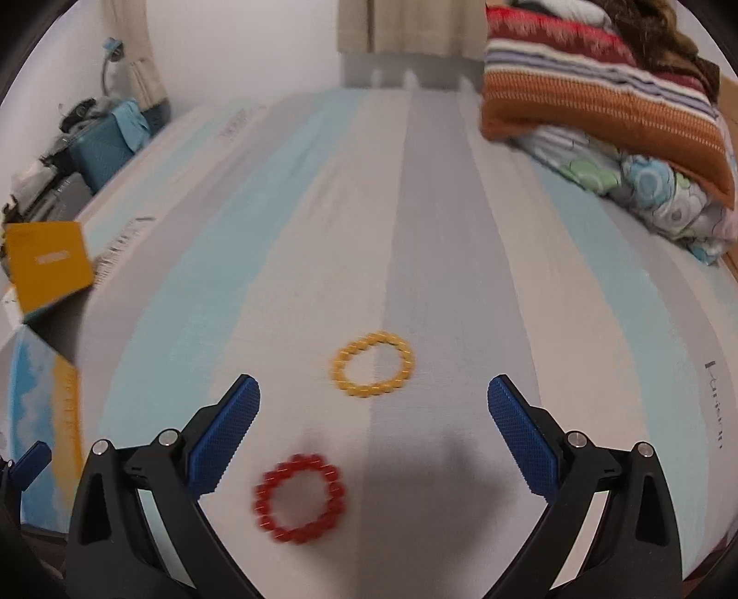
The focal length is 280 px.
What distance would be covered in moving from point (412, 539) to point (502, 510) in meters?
0.072

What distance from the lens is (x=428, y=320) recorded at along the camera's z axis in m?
0.267

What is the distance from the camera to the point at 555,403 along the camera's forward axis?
20.6 cm

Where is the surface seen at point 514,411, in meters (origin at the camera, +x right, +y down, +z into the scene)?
(0.048, 0.038, 0.085)

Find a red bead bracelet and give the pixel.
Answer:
[300,498]

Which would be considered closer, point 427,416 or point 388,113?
point 427,416

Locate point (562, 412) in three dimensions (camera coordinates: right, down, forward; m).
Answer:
(0.166, 0.100, 0.200)

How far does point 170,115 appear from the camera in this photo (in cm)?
82.4

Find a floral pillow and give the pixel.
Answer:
[600, 120]

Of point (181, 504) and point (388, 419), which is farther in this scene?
point (388, 419)

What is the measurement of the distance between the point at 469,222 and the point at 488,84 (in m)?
0.424

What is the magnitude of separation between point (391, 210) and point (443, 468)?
32.6cm

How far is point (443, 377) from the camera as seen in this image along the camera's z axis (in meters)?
0.229

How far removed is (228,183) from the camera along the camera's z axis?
467 mm

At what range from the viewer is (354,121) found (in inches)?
24.36

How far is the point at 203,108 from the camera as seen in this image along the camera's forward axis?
78.0 centimetres

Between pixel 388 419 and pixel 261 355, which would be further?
pixel 261 355

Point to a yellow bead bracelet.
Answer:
[372, 364]

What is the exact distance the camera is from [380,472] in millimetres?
182

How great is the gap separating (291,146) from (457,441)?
628 mm
